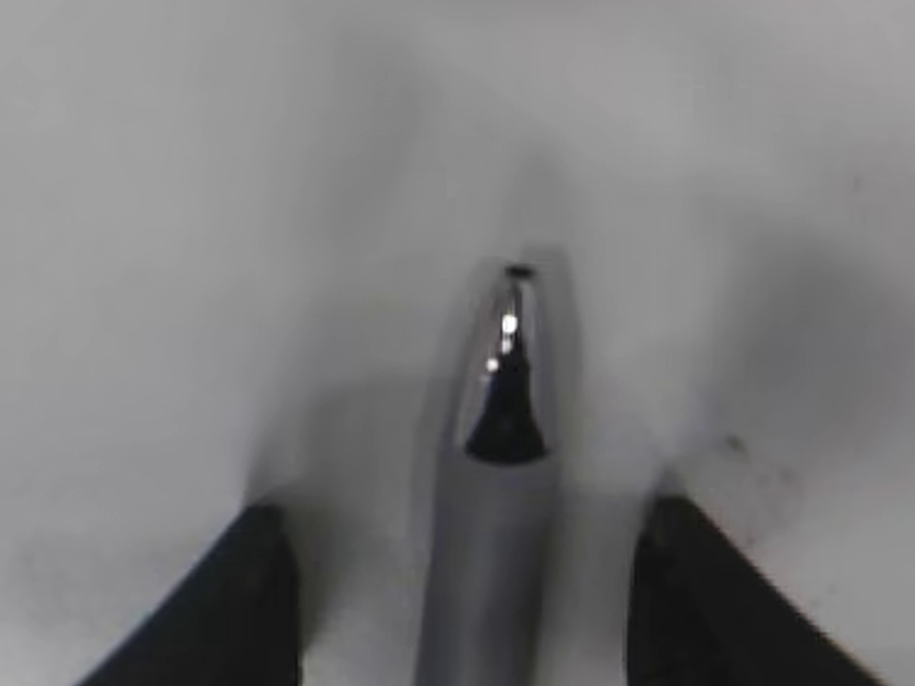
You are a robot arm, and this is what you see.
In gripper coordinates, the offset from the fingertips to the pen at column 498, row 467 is 0.004 m right, 0.015 m up and 0.011 m back.
